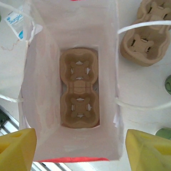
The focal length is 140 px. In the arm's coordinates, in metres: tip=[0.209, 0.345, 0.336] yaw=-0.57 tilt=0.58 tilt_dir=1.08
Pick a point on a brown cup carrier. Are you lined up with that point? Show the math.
Brown cup carrier: pixel (79, 87)
Spot straight below the gripper: (85, 109)
Error right in the picture ≈ -0.018 m
Error up in the picture ≈ 0.061 m
Picture right, in the arm's axes = (cos(yaw), sin(yaw)) = (cos(-0.57), sin(-0.57)) = (0.842, -0.540)
Picture up, in the arm's axes = (-sin(yaw), cos(yaw)) = (0.540, 0.842)
Move = error right × picture right + error up × picture up = -0.018 × (0.842, -0.540) + 0.061 × (0.540, 0.842) = (0.018, 0.061) m
New position = tip + move = (0.209, 0.345) + (0.018, 0.061) = (0.227, 0.406) m
Length of the move = √(0.018² + 0.061²) = 0.064 m
Lined up (within 0.02 m)? 0.064 ≥ 0.02, so no
